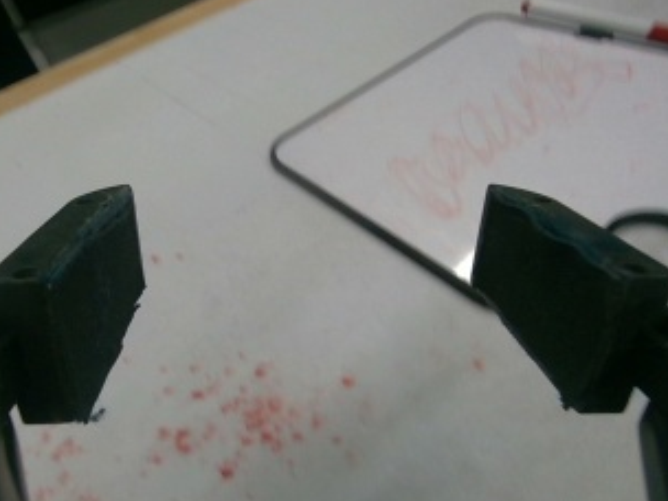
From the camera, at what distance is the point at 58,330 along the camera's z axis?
69 millimetres

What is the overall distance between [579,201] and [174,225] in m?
0.18

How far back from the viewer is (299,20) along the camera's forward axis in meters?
0.38

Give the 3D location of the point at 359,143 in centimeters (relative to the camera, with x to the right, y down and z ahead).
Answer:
(1.3, -5.6, 25.3)

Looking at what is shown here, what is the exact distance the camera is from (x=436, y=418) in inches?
6.11

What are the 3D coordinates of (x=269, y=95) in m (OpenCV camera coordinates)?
(-0.042, -0.099, 0.301)

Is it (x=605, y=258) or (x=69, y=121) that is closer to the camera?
(x=605, y=258)

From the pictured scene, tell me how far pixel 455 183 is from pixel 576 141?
6.4cm

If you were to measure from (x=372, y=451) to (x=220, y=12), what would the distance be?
39.3cm

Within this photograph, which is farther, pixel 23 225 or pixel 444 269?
pixel 23 225

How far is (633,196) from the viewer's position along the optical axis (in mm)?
210

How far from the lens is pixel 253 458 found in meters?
0.15

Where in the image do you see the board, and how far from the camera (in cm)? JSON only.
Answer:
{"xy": [521, 148], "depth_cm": 23.8}

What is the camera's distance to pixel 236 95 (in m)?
0.31

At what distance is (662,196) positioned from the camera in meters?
0.21

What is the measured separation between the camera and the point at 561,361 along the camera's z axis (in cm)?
8.7

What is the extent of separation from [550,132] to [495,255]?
167 millimetres

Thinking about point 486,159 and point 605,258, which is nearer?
point 605,258
